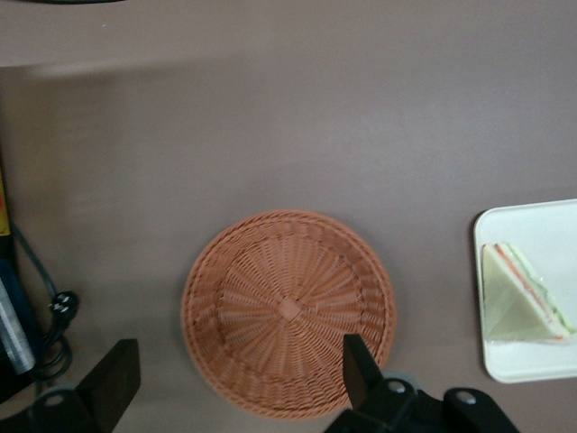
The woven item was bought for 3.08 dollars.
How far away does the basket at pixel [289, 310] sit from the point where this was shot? Roughly 52.0 cm.
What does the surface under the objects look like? It is a plain, smooth, greyish surface.
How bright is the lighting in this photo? The lighting is rather dim, with soft shadows.
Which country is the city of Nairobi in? Nairobi is in Kenya.
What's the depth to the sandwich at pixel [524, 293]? That's 46.8 cm.
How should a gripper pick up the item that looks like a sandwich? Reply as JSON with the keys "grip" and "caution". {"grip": "close gently on its two broad flat sides", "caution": "avoid squeezing hard, as it may be soft and could deform"}
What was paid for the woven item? 3.08 dollars
